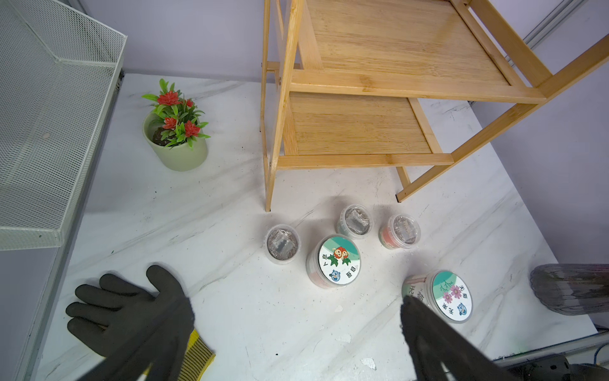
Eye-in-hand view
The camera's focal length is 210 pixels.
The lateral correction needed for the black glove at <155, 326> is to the left.
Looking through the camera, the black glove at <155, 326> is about 7.2 cm away.
